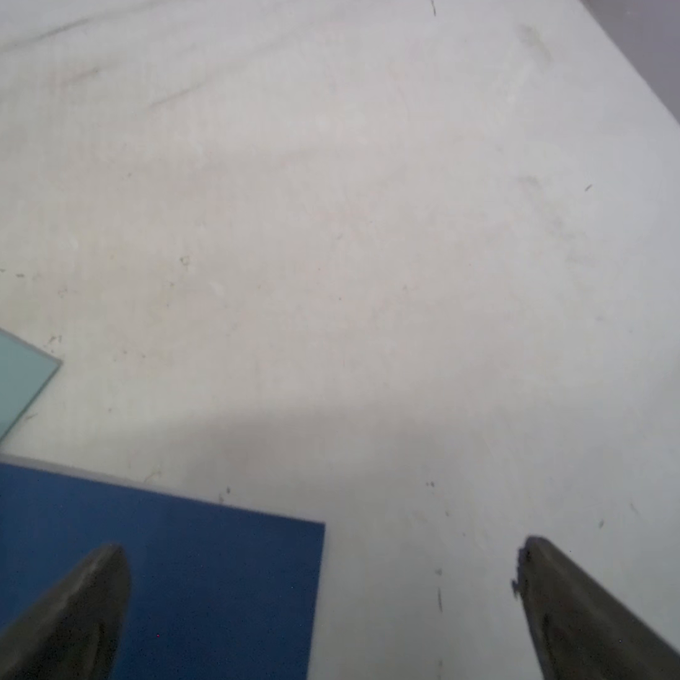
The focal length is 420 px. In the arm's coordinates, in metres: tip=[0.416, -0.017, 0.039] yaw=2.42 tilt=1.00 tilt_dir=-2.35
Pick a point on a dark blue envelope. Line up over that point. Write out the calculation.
Dark blue envelope: pixel (212, 574)
Where the gripper would land: (312, 568)
Gap right in the picture ≈ -0.028 m
Gap up in the picture ≈ -0.002 m
Picture right, in the arm's axes = (cos(yaw), sin(yaw)) = (cos(2.42), sin(2.42)) = (-0.751, 0.661)
Picture up, in the arm's axes = (-sin(yaw), cos(yaw)) = (-0.661, -0.751)
Move = gap right × picture right + gap up × picture up = -0.028 × (-0.751, 0.661) + (-0.002) × (-0.661, -0.751) = (0.022, -0.017) m
New position = tip + move = (0.416, -0.017) + (0.022, -0.017) = (0.438, -0.034) m
Distance to move = √(0.022² + (-0.017)²) = 0.028 m
Already lined up (within 0.02 m)? 0.028 ≥ 0.02, so no
